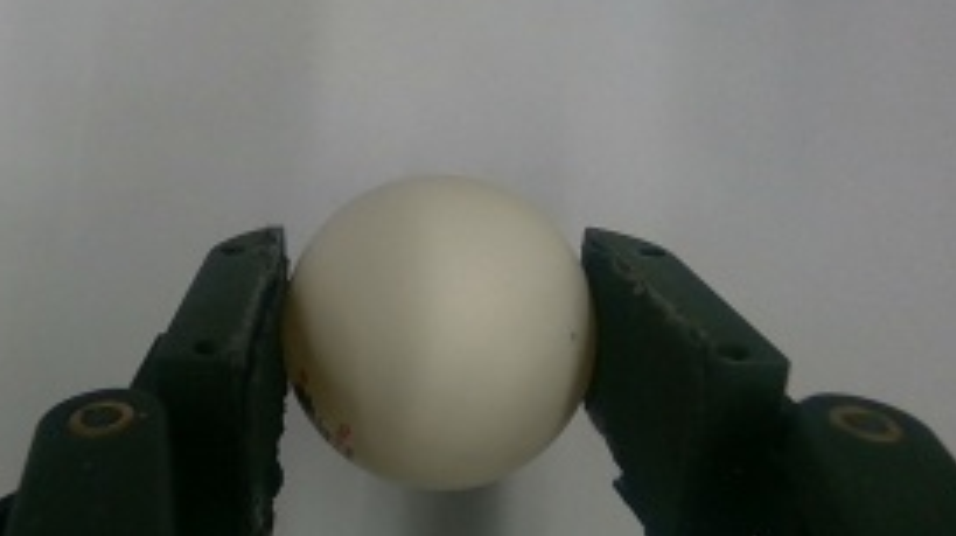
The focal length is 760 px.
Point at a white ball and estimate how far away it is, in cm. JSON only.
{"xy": [435, 303], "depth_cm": 7.6}
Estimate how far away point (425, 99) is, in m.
0.156
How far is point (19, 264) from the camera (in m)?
0.164
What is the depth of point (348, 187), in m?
0.156
